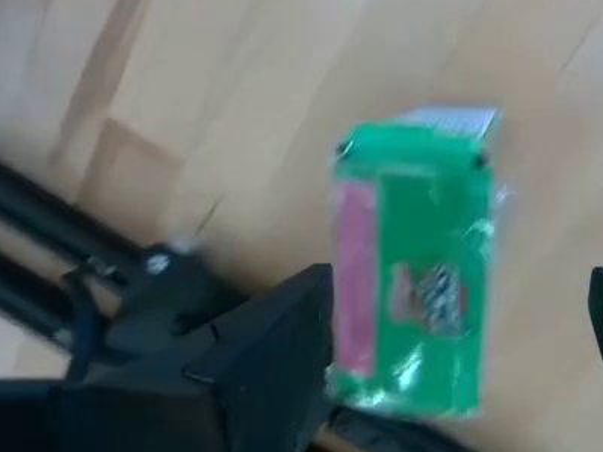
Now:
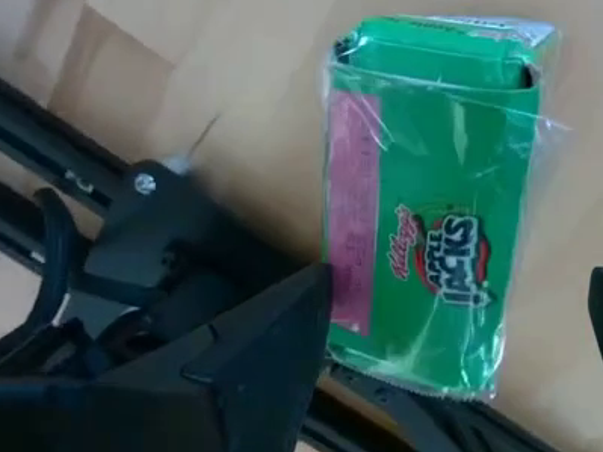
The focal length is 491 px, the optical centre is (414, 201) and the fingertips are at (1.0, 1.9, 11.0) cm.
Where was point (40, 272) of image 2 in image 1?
[65, 352]
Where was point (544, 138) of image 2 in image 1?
[497, 203]
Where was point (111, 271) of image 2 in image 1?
[128, 344]
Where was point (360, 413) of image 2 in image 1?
out of view
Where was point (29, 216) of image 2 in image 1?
[56, 301]
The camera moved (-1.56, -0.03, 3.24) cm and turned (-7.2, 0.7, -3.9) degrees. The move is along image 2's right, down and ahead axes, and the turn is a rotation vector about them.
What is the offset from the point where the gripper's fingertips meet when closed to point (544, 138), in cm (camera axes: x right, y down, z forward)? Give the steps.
Match in image 1: (497, 203)
Lens distortion: small
With the camera's turn undone = (497, 203) rotated by (7.2, -0.7, 3.9) degrees = (493, 147)
Parallax in x = 493 - 544 = -51 px
Pixels from centre = 493 - 414 = 79 px
Depth = (focal length * move right - pixels from centre * move ahead) / parallax = (491 * (-1.56) - 79 * 3.24) / (-51) = (-765.96 - 255.96) / (-51) = -1021.92 / (-51) = 20.0 cm
Right of the camera = (x - centre x) * depth / focal length = (544 - 414) * 20.0 / 491 = 5.3 cm
Down from the camera = (y - centre y) * depth / focal length = (138 - 201) * 20.0 / 491 = -2.6 cm
From the fingertips = (right, down, depth) - fingertips = (5.3, -2.6, 20.0) - (1.0, 1.9, 11.0) = (4.3, -4.5, 9.0) cm
If I closed now, would that point be between the fingertips? no
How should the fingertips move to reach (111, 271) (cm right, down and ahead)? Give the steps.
Match in image 1: (128, 344)
Lens distortion: small, but there's too little parallax to triangulate reliably
Depth by eye ≈ 22.2 cm
Right of the camera ≈ -13.9 cm
Down from the camera ≈ 3.2 cm
From the fingertips = (right, down, depth) - fingertips = (-13.9, 3.2, 22.2) - (1.0, 1.9, 11.0) = (-14.9, 1.3, 11.2) cm
If I closed now, would that point be between the fingertips? no
